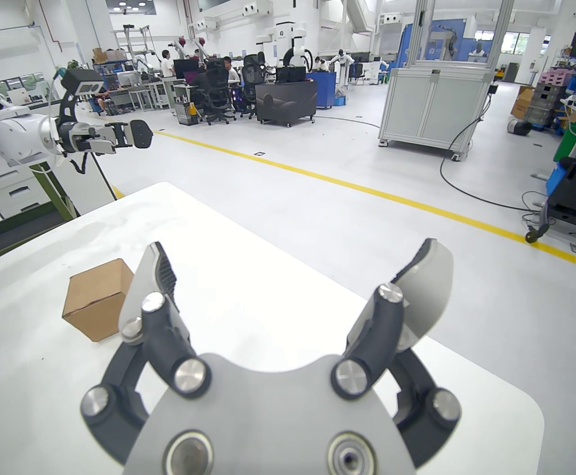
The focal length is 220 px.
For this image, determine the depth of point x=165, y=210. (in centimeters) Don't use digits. fifty-nine centimetres
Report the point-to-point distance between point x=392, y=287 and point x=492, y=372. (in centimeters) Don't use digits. one hundred fifteen centimetres
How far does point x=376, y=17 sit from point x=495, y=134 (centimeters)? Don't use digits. four hundred five centimetres
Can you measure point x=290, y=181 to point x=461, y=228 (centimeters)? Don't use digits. one hundred forty centimetres
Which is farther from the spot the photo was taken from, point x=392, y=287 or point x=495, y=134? point x=495, y=134
